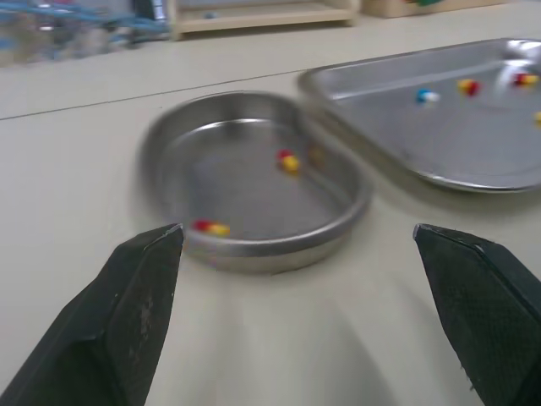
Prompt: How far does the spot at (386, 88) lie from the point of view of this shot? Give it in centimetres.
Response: 32

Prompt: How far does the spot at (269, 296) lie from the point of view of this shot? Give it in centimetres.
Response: 14

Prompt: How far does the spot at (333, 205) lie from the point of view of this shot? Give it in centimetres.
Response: 19

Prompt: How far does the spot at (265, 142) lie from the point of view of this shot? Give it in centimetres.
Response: 24

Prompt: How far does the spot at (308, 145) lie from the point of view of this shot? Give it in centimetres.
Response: 22

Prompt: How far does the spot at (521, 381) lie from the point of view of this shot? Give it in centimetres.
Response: 6

